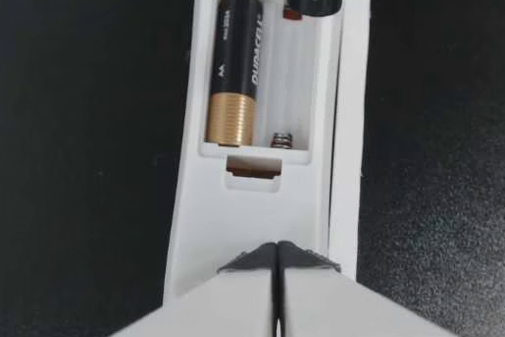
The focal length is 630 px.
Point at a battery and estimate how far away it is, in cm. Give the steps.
Location: (239, 17)
Edges: (213, 67), (258, 71)
Apparent size = sqrt((258 - 213)**2 + (71 - 67)**2) = 45 px
Actual size ~ 1.3 cm
Distance = focal length * actual size / apparent size = 630 * 1.3 / 45 = 18.2 cm
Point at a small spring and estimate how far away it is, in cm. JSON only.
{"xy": [282, 140], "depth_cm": 18.7}
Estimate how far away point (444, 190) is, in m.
0.21
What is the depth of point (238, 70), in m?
0.18
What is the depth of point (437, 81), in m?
0.21
